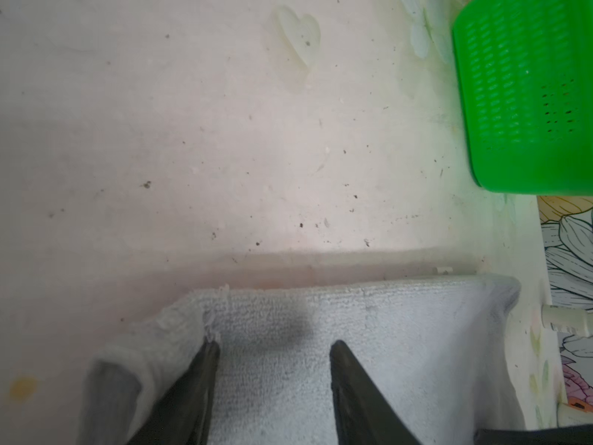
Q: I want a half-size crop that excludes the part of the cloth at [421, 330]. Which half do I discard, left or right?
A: Right.
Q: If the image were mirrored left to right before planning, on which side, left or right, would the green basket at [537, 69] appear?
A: Left.
